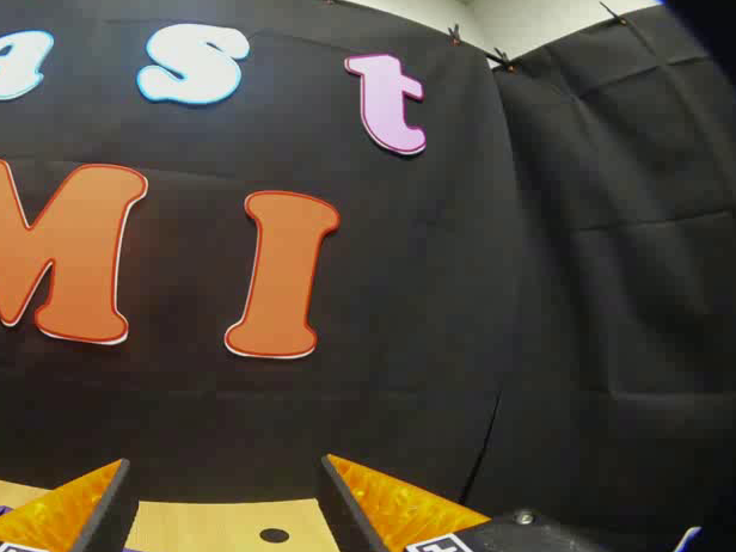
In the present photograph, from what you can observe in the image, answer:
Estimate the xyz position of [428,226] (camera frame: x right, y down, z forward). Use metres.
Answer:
(0.121, -0.106, 0.737)

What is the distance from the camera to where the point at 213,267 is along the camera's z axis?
534mm

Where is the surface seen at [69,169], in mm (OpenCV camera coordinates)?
(-414, -193, 415)

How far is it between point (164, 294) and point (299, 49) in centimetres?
56.6

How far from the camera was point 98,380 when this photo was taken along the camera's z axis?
1.500 feet

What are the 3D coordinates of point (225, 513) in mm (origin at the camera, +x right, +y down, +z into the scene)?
(-223, 512, 563)

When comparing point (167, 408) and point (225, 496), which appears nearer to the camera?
point (167, 408)

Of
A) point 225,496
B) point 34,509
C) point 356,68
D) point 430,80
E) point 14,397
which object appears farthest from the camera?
point 430,80

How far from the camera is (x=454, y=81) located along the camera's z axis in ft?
2.639

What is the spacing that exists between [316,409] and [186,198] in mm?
462

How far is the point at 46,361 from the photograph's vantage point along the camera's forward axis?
0.411 meters

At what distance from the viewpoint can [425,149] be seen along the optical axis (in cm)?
73.9

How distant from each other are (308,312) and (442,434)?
459 millimetres

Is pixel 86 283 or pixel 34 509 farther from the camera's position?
pixel 86 283

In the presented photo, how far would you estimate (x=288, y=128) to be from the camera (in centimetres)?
59.0

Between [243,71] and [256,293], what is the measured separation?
0.436 metres

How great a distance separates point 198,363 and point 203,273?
16.4 cm

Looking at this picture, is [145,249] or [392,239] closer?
[145,249]

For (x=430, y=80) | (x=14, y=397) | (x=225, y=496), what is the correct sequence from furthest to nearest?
(x=430, y=80) > (x=225, y=496) > (x=14, y=397)

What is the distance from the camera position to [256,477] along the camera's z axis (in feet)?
2.017

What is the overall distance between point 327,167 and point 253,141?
13.3 cm

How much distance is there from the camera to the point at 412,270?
72.1 centimetres

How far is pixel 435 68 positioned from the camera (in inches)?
30.63
